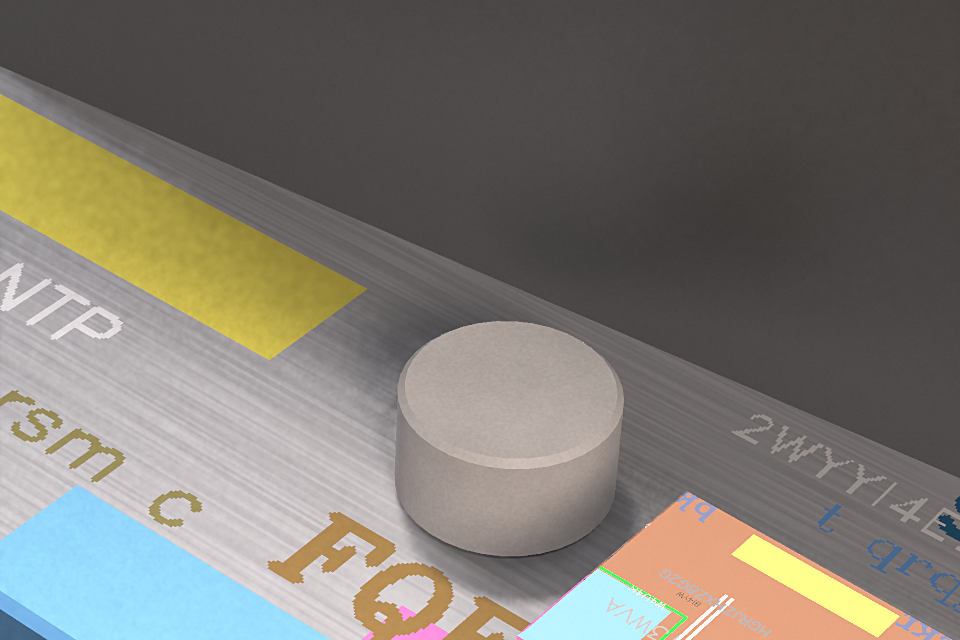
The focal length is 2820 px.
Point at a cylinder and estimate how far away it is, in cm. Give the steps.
Pixel: (507, 438)
Endpoints: (505, 555), (512, 321)
Span in pixels = sqrt((512 - 505)**2 + (555 - 321)**2) = 234 px
Physical span ~ 4.7 cm
Depth = focal length * physical span / span in pixels = 2820 * 4.7 / 234 = 56.6 cm
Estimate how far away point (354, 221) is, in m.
0.606
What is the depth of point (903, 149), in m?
0.515
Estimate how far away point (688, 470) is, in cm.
54.8
